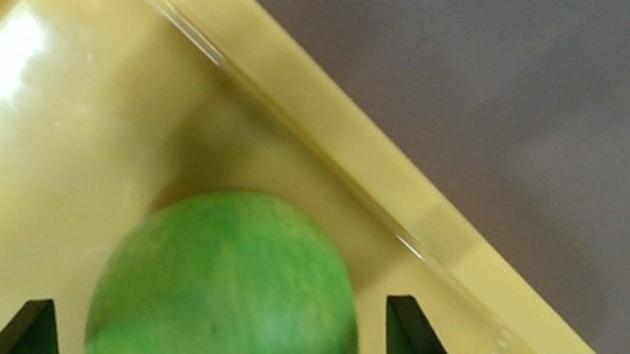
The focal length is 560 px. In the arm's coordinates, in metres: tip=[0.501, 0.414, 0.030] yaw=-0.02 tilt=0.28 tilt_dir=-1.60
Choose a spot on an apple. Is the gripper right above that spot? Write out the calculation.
Apple: at (221, 337)
Going straight down, the gripper lands at: (222, 308)
Error right in the image ≈ 0.002 m
Error up in the image ≈ 0.020 m, after correcting for the viewing angle (in raw pixels, the point is below the landing spot)
Image right, in the arm's axes = (cos(yaw), sin(yaw)) = (cos(-0.02), sin(-0.02)) = (1.000, -0.020)
Image up, in the arm's axes = (-sin(yaw), cos(yaw)) = (0.020, 1.000)
Move = error right × image right + error up × image up = 0.002 × (1.000, -0.020) + 0.020 × (0.020, 1.000) = (0.002, 0.020) m
Goal = tip + move = (0.501, 0.414) + (0.002, 0.020) = (0.503, 0.434) m
Length of the move = √(0.002² + 0.020²) = 0.02010 m
Lined up (within 0.02 m)? 0.02010 ≥ 0.02, so no
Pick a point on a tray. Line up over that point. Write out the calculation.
Tray: at (42, 67)
Going straight down, the gripper lands at: (222, 308)
Error right in the image ≈ -0.050 m
Error up in the image ≈ 0.067 m
Image right, in the arm's axes = (cos(yaw), sin(yaw)) = (cos(-0.02), sin(-0.02)) = (1.000, -0.020)
Image up, in the arm's axes = (-sin(yaw), cos(yaw)) = (0.020, 1.000)
Move = error right × image right + error up × image up = -0.050 × (1.000, -0.020) + 0.067 × (0.020, 1.000) = (-0.049, 0.068) m
Goal = tip + move = (0.501, 0.414) + (-0.049, 0.068) = (0.452, 0.482) m
Length of the move = √((-0.049)² + 0.068²) = 0.084 m
Lined up already (within 0.02 m)? 0.084 ≥ 0.02, so no
